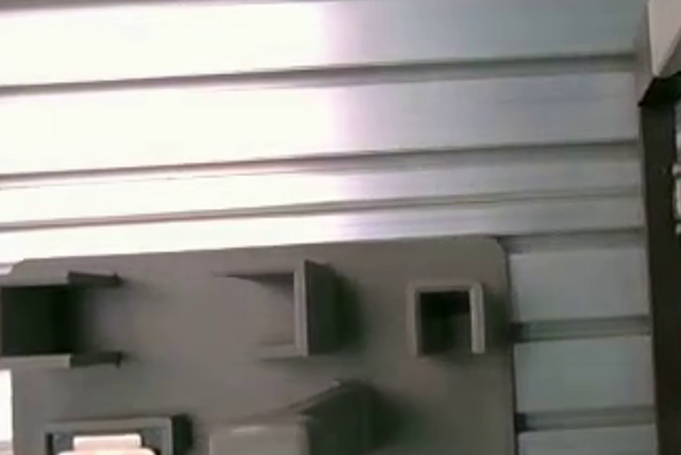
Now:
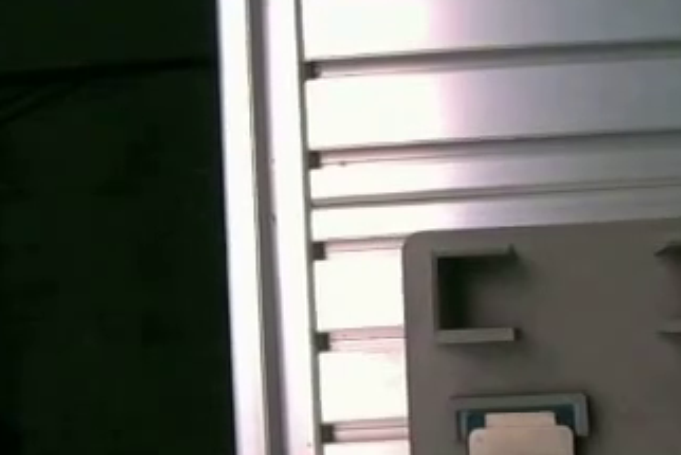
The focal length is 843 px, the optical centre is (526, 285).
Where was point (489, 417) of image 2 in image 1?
[77, 441]
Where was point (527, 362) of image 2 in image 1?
[124, 386]
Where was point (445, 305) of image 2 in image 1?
[33, 332]
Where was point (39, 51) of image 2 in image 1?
out of view
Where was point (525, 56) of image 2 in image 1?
[139, 86]
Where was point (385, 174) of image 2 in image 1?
[1, 202]
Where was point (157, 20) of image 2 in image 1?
hidden
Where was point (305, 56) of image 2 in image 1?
out of view
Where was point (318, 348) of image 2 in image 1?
out of view
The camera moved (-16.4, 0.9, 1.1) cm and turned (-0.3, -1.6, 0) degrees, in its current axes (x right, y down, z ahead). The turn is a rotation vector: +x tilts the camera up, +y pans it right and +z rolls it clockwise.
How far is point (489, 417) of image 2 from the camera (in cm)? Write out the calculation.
In image 1: (77, 441)
Lens distortion: small
Without the rotation = (77, 441) rotated by (0.3, 1.6, 0) degrees = (107, 434)
Disparity in x = 107 − 489 = -382 px
Pixels from centre = 107 − 526 = -419 px
Depth = (focal length × move right − pixels from centre × move ahead) / disparity = (843 × (-16.4) − (-419) × 1.1) / (-382) = (-13825.2 − (-460.9)) / (-382) = -13364.3 / (-382) = 35.0 cm
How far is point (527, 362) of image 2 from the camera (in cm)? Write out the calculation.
In image 1: (124, 386)
Lens distortion: small
Without the rotation = (124, 386) rotated by (0.3, 1.6, 0) degrees = (153, 380)
Disparity in x = 153 − 527 = -374 px
Pixels from centre = 153 − 526 = -373 px
Depth = (focal length × move right − pixels from centre × move ahead) / disparity = (843 × (-16.4) − (-373) × 1.1) / (-374) = (-13825.2 − (-410.3)) / (-374) = -13414.9 / (-374) = 35.9 cm
